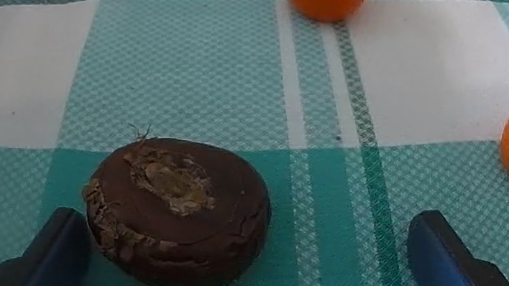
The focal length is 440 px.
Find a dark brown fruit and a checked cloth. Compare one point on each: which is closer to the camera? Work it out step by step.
Dark brown fruit: pixel (179, 214), depth ≈ 9.7 cm
Checked cloth: pixel (179, 67), depth ≈ 15.7 cm
Depths: 9.7 < 15.7
Closer to the camera: dark brown fruit
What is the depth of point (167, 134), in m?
0.138
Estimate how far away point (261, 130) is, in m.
0.140
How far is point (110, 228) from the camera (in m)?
0.095
